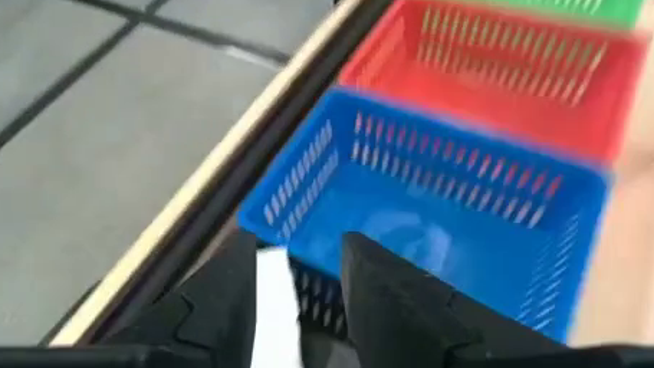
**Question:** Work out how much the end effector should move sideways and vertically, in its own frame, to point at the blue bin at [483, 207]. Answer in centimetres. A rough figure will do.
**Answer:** Go 13 cm right and 6 cm down.

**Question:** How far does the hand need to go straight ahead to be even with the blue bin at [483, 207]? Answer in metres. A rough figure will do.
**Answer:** 0.16 m in the pointing direction.

